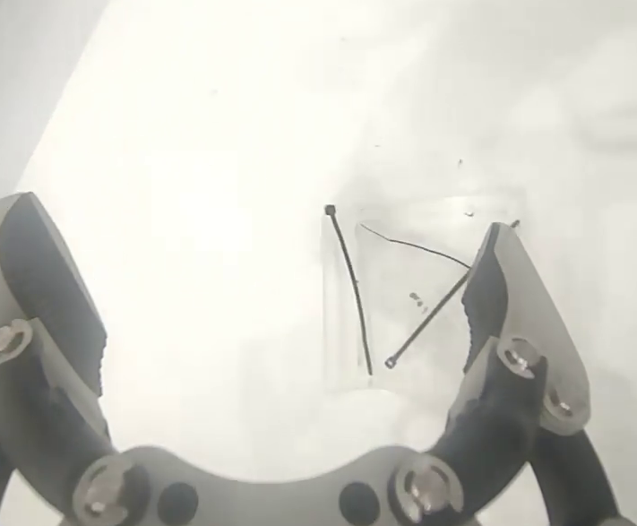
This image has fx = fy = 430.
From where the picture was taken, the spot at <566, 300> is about 0.208 m away.
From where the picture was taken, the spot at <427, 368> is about 0.232 m away.
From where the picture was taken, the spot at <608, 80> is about 0.203 m away.
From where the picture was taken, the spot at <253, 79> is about 0.291 m away.
